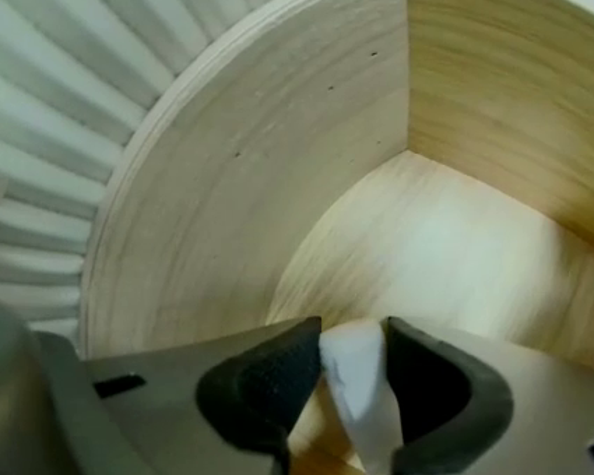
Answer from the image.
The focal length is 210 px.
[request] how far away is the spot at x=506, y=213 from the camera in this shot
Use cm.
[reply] Depth: 7.6 cm.
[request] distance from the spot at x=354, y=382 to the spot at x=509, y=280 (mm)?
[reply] Looks like 94 mm.
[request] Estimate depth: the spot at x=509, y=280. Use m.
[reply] Maybe 0.072 m.
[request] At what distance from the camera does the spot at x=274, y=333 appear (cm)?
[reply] Its depth is about 9.0 cm.
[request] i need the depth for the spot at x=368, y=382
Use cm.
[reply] It's about 8.8 cm away.
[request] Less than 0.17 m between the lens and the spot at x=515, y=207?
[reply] yes
